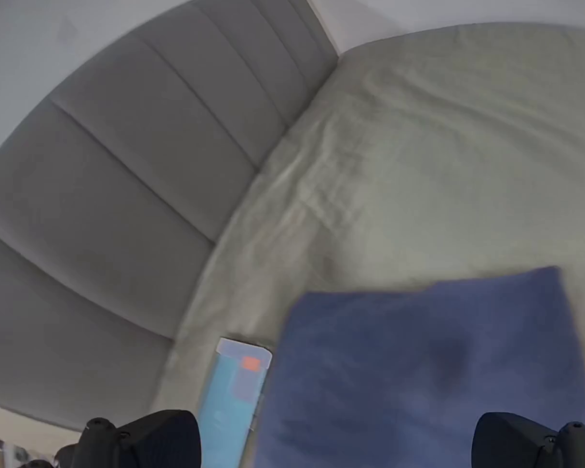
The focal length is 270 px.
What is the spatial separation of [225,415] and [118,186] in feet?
0.961

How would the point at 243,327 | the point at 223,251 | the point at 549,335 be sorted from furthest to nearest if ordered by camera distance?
the point at 223,251 > the point at 243,327 > the point at 549,335

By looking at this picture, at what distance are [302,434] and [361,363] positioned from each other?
7.2 cm

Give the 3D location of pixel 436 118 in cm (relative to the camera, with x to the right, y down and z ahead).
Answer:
(19.5, -17.5, 33.8)

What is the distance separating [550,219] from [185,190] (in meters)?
0.442

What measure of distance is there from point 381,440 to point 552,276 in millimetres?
183

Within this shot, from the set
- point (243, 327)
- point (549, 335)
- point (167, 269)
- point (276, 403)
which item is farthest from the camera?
point (167, 269)

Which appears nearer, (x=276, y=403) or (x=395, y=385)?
(x=395, y=385)

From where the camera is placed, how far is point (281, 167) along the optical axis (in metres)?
0.468

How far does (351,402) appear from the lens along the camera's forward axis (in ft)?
0.552

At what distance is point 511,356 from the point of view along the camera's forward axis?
0.423ft

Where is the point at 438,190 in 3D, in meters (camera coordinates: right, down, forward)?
(0.151, -0.051, 0.262)

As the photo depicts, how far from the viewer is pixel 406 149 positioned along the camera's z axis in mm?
328

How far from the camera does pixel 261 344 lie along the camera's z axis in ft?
0.874

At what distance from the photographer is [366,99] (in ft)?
1.562

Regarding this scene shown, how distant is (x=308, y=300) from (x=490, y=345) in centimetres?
16.8

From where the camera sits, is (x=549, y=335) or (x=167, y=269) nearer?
(x=549, y=335)

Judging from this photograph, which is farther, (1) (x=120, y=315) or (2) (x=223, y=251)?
(2) (x=223, y=251)

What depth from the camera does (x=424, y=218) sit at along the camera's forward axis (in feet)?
0.825

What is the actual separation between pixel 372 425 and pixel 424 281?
5.01 inches

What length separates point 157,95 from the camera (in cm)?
34.4

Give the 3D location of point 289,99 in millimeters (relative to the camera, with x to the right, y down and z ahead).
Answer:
(-16, -306, 585)

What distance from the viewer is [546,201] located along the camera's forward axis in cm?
18.5
